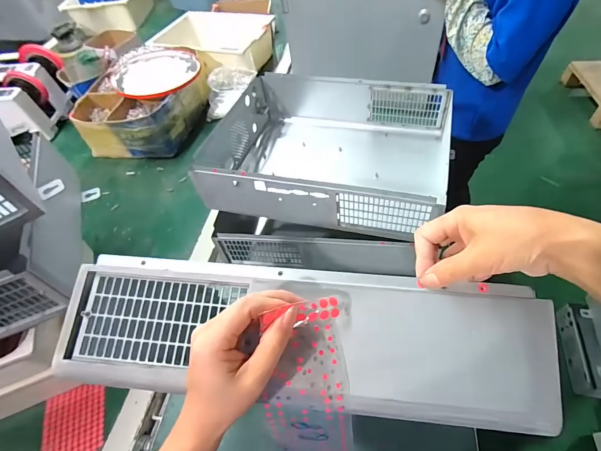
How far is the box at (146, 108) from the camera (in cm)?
92.2
